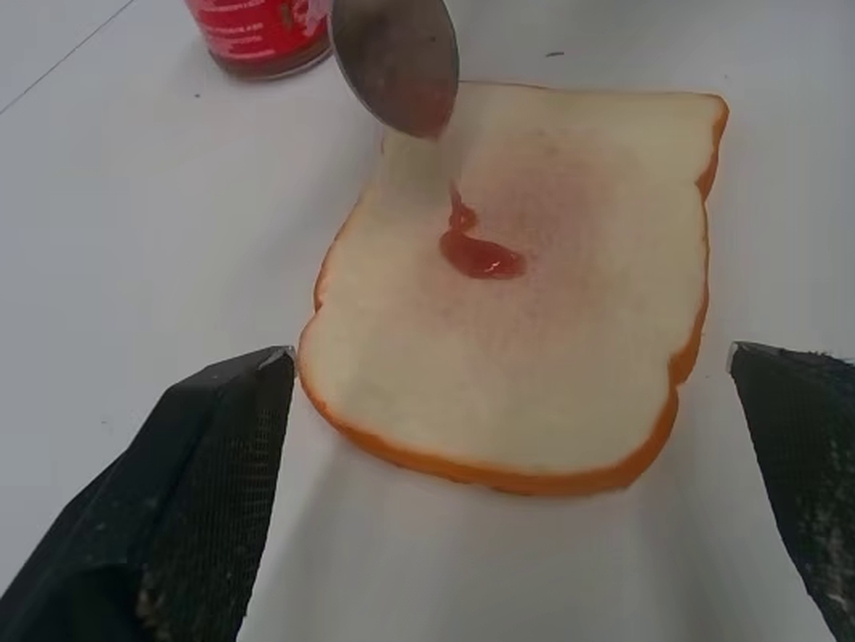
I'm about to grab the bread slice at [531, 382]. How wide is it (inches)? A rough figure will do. 4in.
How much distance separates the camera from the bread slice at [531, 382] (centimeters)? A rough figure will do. 15cm.
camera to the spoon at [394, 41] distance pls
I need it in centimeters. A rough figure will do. 16cm.
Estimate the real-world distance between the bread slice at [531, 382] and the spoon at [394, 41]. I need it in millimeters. 90mm.
